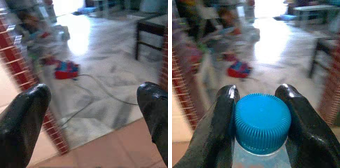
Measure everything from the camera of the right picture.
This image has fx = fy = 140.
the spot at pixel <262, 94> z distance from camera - 8.1 cm.
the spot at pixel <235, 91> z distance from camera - 8.8 cm.
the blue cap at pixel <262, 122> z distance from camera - 6.5 cm.
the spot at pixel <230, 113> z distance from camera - 6.7 cm.
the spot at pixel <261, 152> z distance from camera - 6.7 cm.
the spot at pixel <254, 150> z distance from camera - 6.7 cm.
